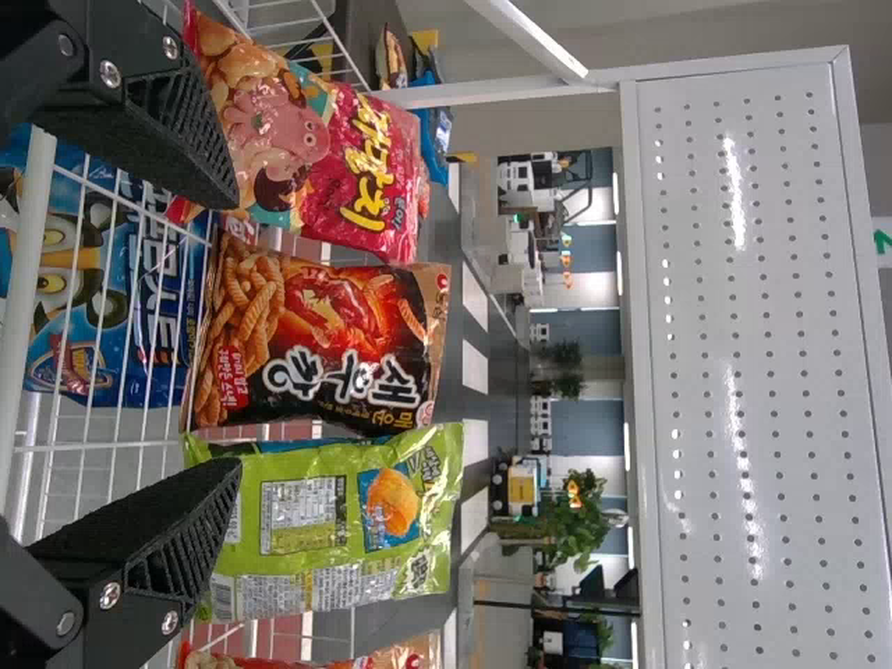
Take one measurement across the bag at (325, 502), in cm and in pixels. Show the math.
Actual size: about 13.7 cm
Edges: (323, 440), (331, 609)
Size in the image = sqrt((331 - 323)^2 + (609 - 440)^2) = 169 px
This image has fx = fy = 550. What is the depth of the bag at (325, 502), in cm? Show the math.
Distance = focal length * actual size / size in the image = 550 * 13.7 / 169 = 44.6 cm
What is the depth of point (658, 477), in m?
0.437
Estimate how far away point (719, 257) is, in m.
0.456
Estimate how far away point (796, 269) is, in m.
0.443
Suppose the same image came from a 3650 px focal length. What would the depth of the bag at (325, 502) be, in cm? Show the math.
Distance = focal length * actual size / size in the image = 3650 * 13.7 / 169 = 295.9 cm
